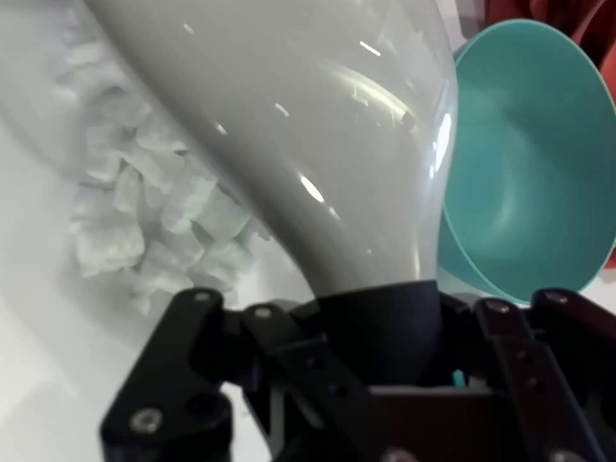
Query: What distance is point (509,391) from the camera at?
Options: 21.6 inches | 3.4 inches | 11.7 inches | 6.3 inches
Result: 3.4 inches
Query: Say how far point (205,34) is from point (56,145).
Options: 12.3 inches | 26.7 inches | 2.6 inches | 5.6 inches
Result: 5.6 inches
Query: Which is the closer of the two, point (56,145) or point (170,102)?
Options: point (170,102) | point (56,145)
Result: point (170,102)
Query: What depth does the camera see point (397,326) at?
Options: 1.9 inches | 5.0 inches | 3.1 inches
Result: 5.0 inches
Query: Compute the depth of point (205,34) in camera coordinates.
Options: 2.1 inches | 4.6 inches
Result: 4.6 inches
